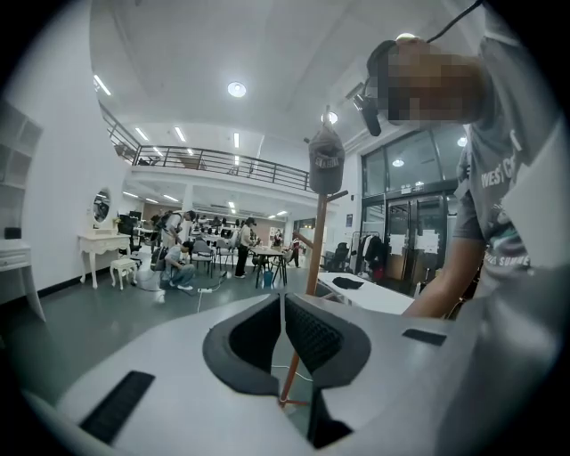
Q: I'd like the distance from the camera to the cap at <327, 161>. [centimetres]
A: about 33.9 centimetres
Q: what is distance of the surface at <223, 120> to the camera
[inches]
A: about 141.3 inches
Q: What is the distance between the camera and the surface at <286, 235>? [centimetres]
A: about 669.9 centimetres
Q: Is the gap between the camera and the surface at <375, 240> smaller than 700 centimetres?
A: yep
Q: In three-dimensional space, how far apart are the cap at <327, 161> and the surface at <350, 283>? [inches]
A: about 44.4 inches
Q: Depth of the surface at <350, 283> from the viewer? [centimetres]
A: about 109.2 centimetres
